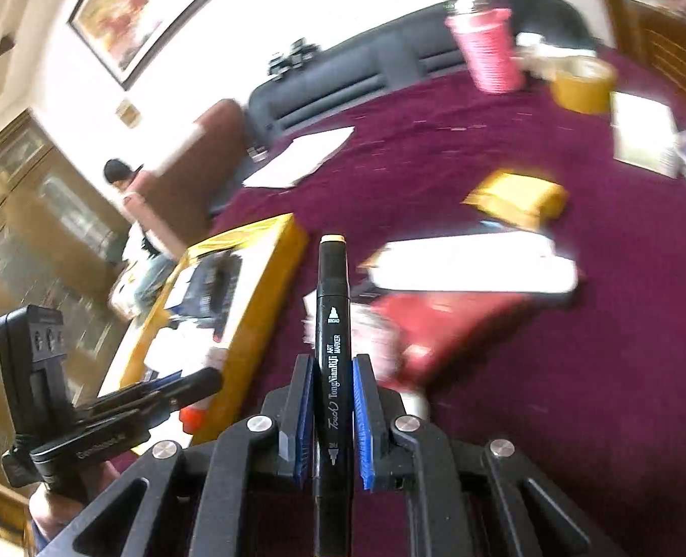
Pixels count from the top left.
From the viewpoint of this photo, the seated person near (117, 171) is 1400mm away.
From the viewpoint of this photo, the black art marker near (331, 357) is 112mm away.
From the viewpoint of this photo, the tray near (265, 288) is 317mm away.
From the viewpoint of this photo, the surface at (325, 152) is 530mm away.
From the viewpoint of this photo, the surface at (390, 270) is 228mm away.
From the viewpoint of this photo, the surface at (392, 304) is 230mm away.
